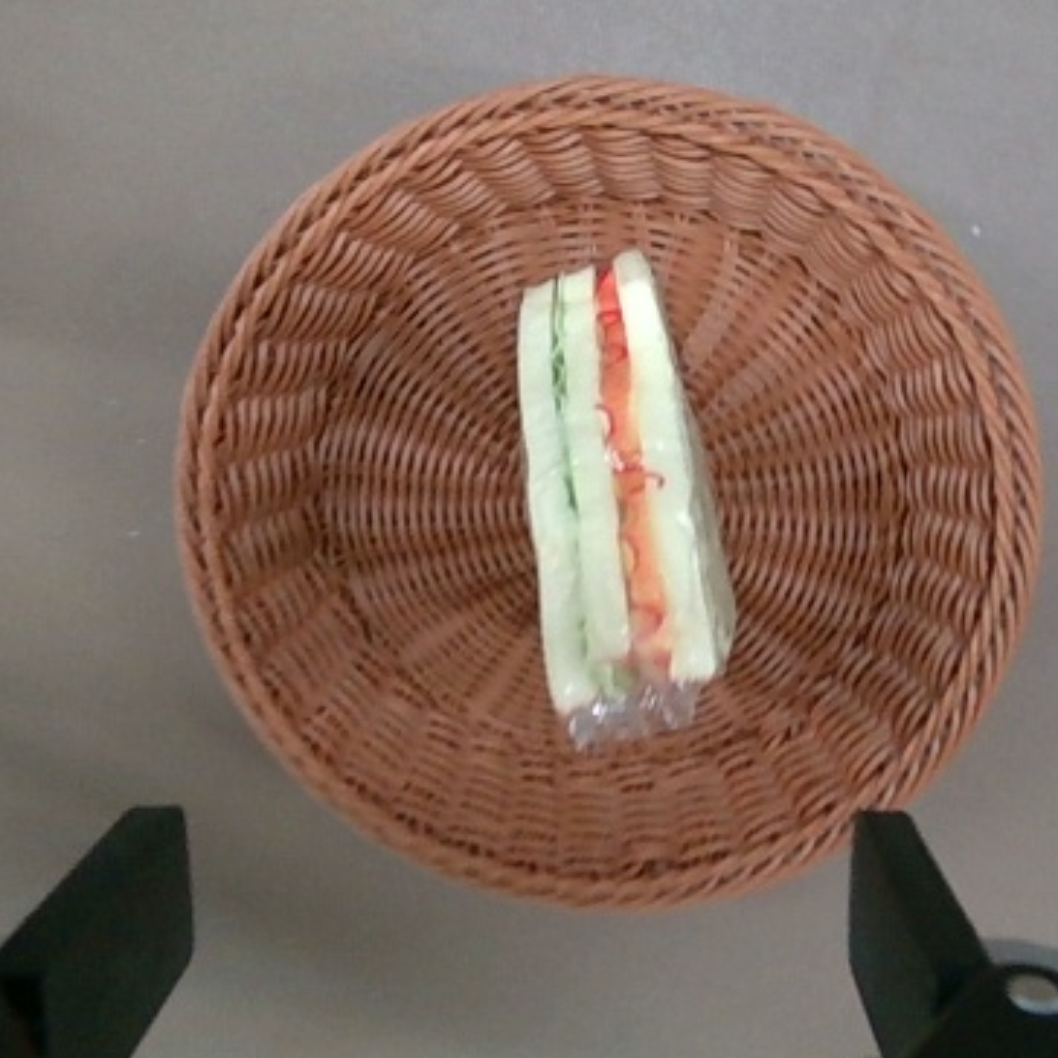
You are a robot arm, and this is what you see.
Please report the distance between the lens and the round reddish-brown basket. (Unit: cm) Just the number.
Answer: 42.5
For a two-finger grasp, how wide is the round reddish-brown basket? (Unit: cm) Just the number.
Answer: 28.9
In three-dimensional space, how far apart are the sandwich near [623, 507] and the round reddish-brown basket near [315, 629]? (Unit: cm) Just the number.
Answer: 15.7
